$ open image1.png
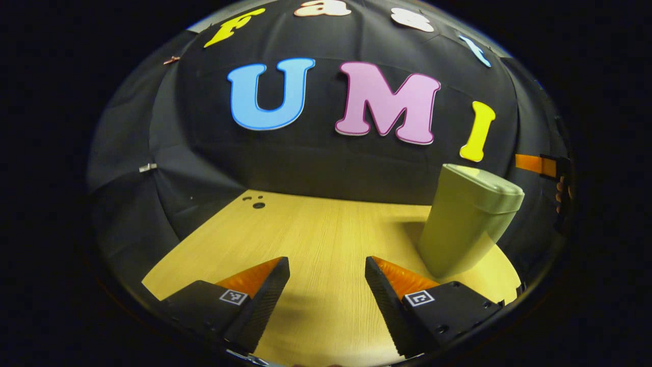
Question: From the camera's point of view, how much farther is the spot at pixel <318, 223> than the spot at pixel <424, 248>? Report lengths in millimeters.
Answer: 185

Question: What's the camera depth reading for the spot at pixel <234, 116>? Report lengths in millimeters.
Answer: 501

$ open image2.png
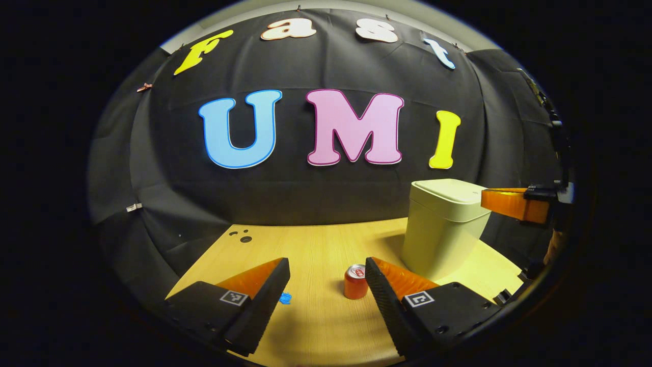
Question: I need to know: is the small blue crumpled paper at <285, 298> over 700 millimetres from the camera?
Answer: No

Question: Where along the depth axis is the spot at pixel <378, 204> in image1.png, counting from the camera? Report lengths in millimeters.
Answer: 709

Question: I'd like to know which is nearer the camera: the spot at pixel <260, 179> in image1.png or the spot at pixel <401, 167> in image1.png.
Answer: spot at pixel <401, 167> in image1.png

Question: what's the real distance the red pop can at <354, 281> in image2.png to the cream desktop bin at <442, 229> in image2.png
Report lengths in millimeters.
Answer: 222

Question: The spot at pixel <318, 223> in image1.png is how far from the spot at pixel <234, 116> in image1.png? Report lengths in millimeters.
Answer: 563

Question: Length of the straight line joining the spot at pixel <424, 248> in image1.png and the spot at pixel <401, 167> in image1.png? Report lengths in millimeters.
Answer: 341

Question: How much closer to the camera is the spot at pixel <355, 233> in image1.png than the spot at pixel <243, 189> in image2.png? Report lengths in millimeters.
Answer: 98

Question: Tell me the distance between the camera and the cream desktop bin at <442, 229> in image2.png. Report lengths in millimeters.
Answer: 269

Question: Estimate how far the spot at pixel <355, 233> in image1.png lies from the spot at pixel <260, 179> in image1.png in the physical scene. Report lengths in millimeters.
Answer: 476

